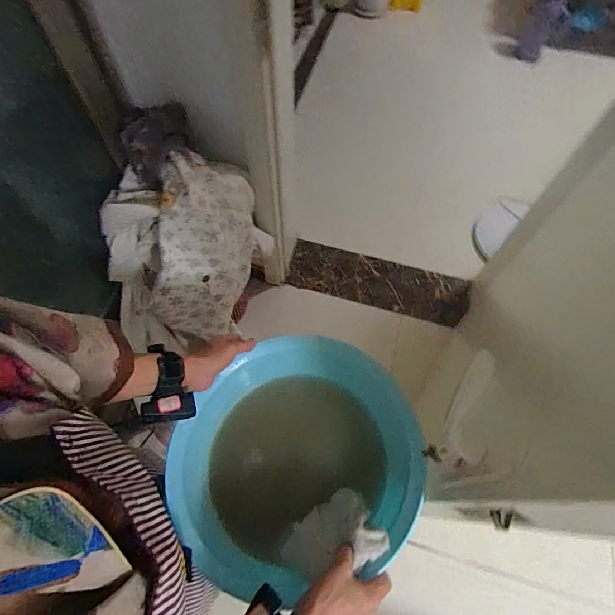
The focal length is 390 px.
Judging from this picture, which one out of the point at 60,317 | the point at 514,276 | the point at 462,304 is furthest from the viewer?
the point at 462,304

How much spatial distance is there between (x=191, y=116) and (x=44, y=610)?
108.2 cm

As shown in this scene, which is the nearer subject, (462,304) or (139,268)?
(139,268)

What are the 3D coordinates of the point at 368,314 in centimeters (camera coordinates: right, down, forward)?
(25.4, 2.9, 161.8)

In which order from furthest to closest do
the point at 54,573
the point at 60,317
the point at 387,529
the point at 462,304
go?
the point at 462,304, the point at 387,529, the point at 60,317, the point at 54,573

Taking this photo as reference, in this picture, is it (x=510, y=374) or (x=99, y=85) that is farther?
(x=510, y=374)

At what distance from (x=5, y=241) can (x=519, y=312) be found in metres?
1.59

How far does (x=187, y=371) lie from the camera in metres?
0.56

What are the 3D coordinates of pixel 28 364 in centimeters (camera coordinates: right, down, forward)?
(-19.4, 4.0, 27.1)

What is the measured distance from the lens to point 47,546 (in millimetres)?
207

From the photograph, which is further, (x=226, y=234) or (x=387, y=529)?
(x=226, y=234)

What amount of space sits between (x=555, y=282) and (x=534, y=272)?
6.3 cm

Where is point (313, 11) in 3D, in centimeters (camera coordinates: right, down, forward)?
(3.9, -178.3, 234.9)

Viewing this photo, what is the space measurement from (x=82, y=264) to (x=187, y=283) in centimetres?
45.3

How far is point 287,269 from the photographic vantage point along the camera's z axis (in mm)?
1647

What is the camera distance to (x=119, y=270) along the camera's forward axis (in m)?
1.10

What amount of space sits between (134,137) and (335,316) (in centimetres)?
98.7

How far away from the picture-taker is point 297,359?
0.68 meters

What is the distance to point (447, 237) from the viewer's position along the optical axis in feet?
8.30

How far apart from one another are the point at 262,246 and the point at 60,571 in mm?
1128

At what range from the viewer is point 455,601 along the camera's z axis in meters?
1.36

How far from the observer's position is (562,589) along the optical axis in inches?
48.74

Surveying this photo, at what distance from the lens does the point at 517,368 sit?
4.324 ft
